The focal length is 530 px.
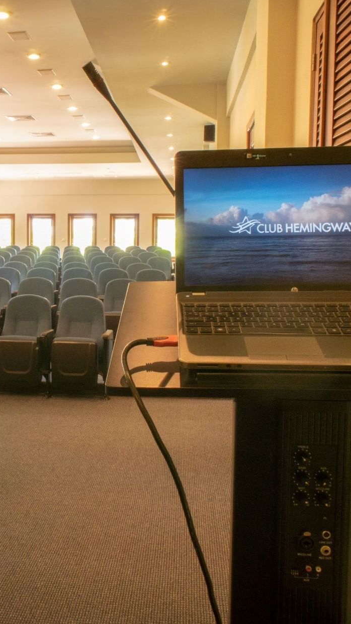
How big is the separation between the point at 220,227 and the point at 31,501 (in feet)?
7.04

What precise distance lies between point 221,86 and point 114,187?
37.0 ft

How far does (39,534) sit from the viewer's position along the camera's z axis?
241 cm

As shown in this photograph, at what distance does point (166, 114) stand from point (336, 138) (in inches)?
334

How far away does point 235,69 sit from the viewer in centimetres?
719

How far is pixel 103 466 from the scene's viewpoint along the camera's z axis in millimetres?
3096

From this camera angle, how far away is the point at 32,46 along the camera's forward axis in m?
7.33

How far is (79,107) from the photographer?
10839 millimetres

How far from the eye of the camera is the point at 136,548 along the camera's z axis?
2310 mm

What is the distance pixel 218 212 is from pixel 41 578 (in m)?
1.74

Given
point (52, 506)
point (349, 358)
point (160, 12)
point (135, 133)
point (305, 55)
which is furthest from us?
point (160, 12)

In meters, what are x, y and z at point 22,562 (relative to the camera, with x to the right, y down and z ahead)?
(-0.64, 1.04, 2.21)

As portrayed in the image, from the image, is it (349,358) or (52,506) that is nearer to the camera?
(349,358)

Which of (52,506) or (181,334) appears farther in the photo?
(52,506)

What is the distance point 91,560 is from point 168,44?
6.64 metres

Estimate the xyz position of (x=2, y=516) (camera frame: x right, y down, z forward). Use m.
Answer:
(-0.84, 0.99, 2.56)

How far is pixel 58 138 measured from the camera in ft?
46.3

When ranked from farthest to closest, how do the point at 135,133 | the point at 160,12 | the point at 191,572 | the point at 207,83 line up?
the point at 207,83 > the point at 160,12 > the point at 191,572 > the point at 135,133

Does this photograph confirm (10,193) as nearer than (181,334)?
No

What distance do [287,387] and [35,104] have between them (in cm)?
1099

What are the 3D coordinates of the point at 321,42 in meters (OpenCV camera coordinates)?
(0.87, -1.61, 3.15)

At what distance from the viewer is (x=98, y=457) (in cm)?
323

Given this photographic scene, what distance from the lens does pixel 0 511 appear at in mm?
2615
